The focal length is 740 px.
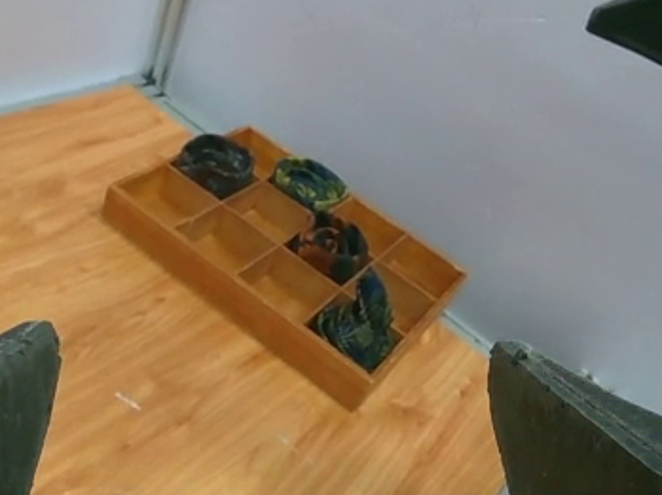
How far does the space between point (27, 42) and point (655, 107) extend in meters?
0.718

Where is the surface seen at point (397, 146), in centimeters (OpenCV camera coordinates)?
(8.2, -12.7, 94.9)

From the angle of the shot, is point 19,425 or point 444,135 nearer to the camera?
point 19,425

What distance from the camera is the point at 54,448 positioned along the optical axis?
57.0cm

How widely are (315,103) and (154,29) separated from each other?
27.8 cm

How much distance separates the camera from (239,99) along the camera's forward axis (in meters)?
1.057

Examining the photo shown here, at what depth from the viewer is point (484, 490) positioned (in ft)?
2.346

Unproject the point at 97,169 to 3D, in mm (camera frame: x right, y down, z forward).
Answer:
(-278, -92, 864)

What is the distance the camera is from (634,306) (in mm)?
859

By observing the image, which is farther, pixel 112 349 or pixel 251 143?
pixel 251 143

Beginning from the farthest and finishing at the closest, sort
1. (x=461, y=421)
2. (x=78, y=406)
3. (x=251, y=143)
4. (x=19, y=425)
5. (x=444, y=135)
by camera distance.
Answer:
(x=251, y=143) > (x=444, y=135) > (x=461, y=421) > (x=78, y=406) > (x=19, y=425)

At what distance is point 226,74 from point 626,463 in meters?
1.018

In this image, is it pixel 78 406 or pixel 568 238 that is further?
pixel 568 238

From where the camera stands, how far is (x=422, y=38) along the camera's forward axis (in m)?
0.883

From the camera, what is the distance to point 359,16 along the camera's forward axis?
91.5cm

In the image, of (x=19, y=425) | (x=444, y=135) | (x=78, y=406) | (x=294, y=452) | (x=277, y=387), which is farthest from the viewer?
(x=444, y=135)

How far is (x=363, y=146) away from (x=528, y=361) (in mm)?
859

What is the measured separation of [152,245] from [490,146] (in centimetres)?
40.6

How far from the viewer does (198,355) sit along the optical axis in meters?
0.706

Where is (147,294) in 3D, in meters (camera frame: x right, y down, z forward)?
(-0.187, 0.048, 0.740)

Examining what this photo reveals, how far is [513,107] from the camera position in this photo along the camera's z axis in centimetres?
85.4

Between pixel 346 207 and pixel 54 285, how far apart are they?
37.2 cm

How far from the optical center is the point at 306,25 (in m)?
0.960
